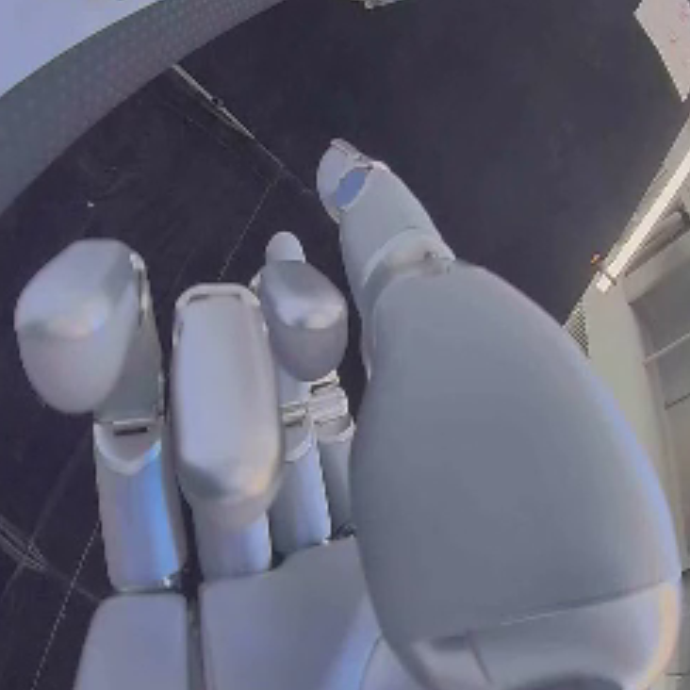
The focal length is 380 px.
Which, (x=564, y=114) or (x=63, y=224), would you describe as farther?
(x=564, y=114)

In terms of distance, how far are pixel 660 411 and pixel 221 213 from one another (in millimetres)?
3000

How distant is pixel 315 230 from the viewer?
0.961m

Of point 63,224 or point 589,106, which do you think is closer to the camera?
point 63,224

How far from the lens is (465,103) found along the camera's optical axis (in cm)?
84.6

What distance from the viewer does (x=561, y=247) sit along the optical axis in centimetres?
98.3

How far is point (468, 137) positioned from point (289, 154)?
0.460 meters

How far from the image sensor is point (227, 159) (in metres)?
0.870

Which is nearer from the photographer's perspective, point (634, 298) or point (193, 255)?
point (193, 255)

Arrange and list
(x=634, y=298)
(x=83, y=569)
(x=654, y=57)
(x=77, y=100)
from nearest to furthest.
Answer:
(x=77, y=100) < (x=83, y=569) < (x=654, y=57) < (x=634, y=298)

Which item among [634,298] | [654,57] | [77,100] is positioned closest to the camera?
[77,100]

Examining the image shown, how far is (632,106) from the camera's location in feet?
2.591

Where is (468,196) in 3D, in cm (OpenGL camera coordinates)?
(32.4, 31.5, -94.6)

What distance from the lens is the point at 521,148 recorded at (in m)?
0.880

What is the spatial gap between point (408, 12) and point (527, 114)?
0.373m

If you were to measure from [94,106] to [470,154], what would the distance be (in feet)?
2.870

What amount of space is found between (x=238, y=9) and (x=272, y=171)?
56.8 cm

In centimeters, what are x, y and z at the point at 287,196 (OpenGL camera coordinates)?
(-15.2, 29.9, -94.4)

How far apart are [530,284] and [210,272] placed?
85.9cm

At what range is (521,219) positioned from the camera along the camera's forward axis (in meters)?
0.959

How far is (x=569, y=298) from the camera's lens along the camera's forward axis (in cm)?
104.4

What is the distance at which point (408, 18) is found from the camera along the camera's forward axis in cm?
76.9

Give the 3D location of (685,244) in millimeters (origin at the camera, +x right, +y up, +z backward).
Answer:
(2558, 570, -2104)
